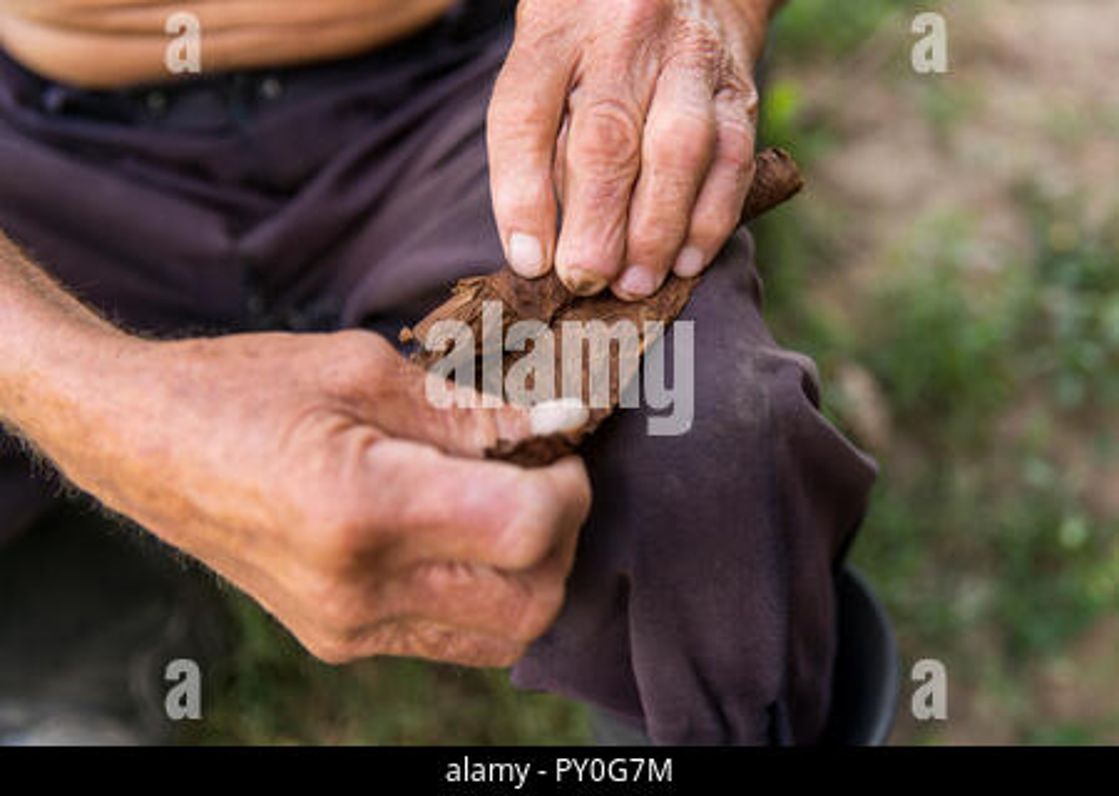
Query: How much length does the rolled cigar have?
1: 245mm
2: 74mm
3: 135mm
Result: 3
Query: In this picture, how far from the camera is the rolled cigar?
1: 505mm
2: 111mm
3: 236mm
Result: 1
